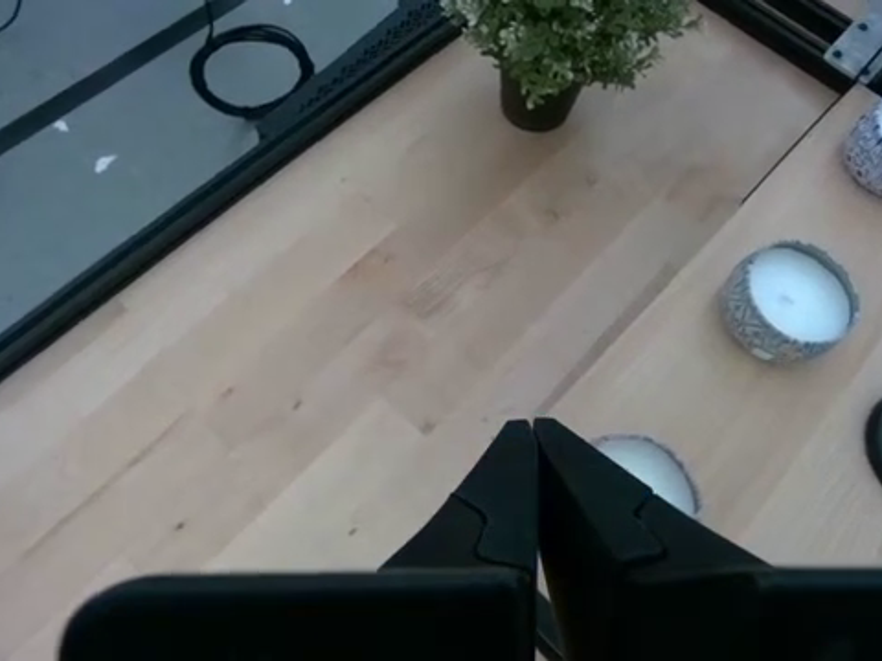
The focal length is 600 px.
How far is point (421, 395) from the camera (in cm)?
45.2
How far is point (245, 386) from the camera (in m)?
0.44
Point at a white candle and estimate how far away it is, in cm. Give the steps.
Pixel: (798, 291)
Edges: (756, 260), (843, 333)
Size in pixels = √((843 - 756)² + (333 - 260)²) = 114 px
True size ≈ 5.6 cm
Depth = focal length · true size / size in pixels = 600 · 5.6 / 114 = 29.5 cm
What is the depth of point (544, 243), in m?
0.51
